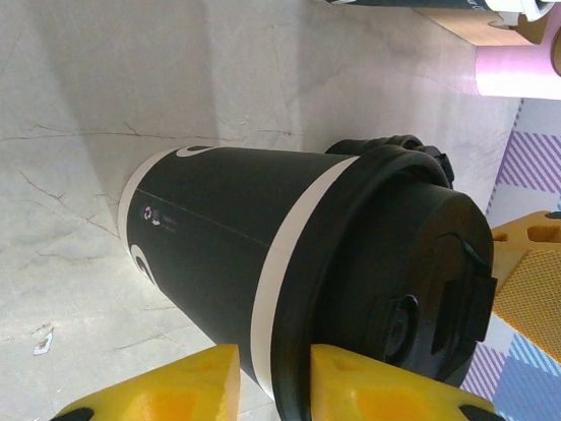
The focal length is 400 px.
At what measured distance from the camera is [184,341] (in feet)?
0.698

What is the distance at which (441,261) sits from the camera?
11.4 cm

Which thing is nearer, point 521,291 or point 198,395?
point 198,395

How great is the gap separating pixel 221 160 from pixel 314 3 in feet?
0.424

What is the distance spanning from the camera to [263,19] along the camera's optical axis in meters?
0.198

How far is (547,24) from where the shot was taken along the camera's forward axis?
372 mm

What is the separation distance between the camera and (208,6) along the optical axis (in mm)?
174

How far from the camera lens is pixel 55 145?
0.464 feet

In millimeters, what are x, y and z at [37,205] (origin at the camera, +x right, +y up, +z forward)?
(-88, 2, 142)

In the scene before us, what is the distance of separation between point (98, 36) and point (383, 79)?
211 millimetres

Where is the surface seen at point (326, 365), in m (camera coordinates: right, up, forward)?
(0.009, -0.030, 0.077)

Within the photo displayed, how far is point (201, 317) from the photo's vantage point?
0.130 metres

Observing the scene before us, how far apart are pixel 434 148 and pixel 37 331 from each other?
0.232m

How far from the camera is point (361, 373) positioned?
0.074m

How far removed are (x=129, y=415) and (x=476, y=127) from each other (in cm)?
50.4

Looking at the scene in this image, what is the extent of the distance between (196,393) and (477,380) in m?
0.722

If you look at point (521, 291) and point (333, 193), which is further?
point (521, 291)

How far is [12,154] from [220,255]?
0.081m

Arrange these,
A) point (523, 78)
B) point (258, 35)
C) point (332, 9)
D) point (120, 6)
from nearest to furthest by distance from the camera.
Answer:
point (120, 6) → point (258, 35) → point (332, 9) → point (523, 78)

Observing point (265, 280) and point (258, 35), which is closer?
point (265, 280)

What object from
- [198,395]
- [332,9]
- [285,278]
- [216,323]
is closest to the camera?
[198,395]

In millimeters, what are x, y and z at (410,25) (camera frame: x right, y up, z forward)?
(98, 140, 305)

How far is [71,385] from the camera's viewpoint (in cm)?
16.9
